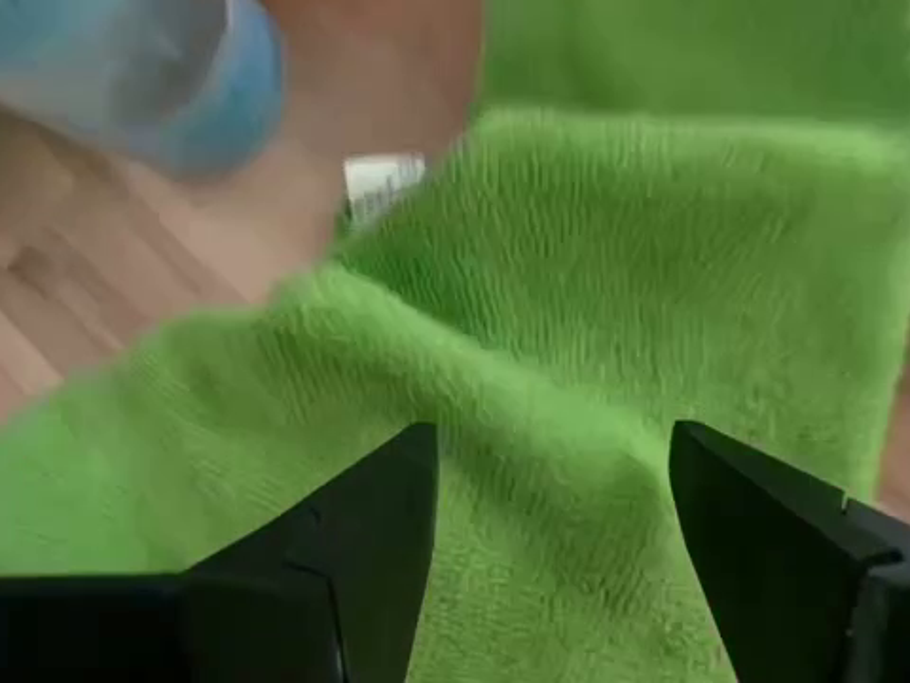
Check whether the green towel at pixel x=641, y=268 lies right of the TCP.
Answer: yes
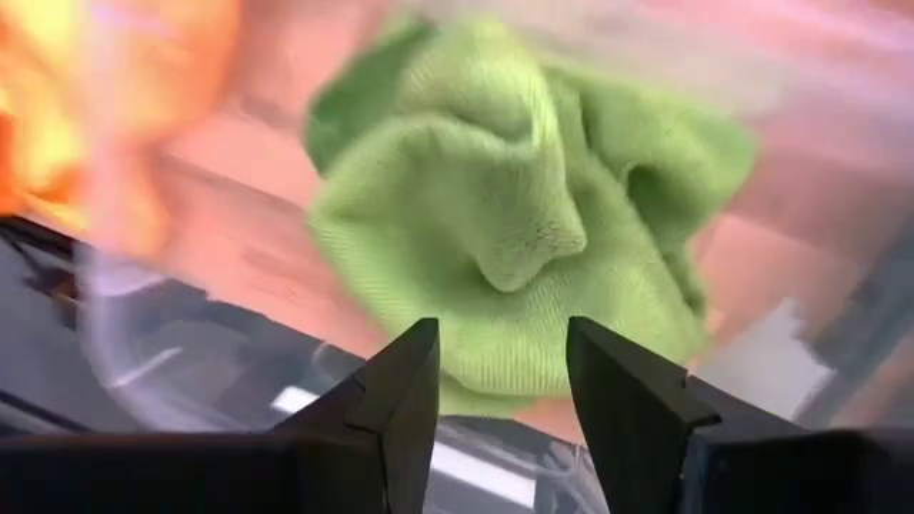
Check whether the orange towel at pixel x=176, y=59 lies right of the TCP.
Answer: no
